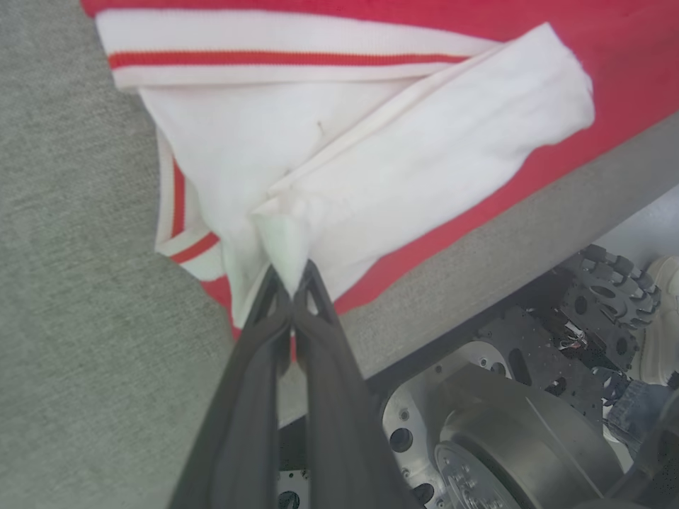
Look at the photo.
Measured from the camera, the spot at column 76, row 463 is 4.4 inches away.
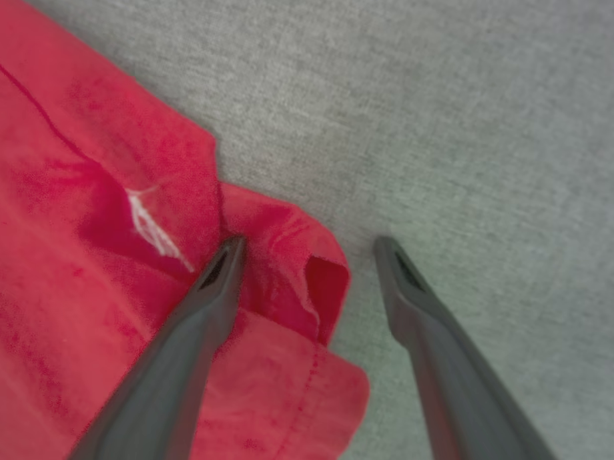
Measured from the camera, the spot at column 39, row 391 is 4.4 inches away.
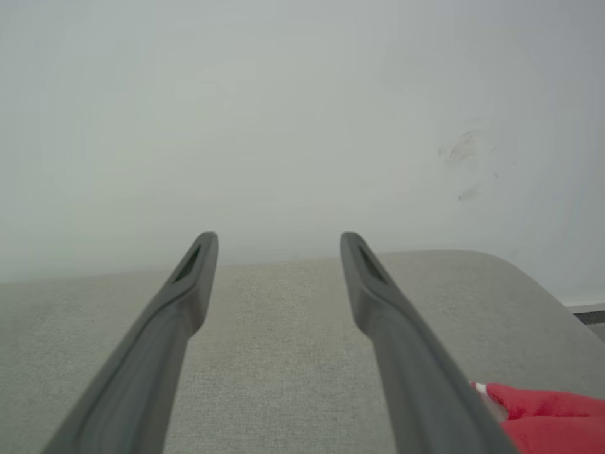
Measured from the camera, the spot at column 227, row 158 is 23.5 inches away.
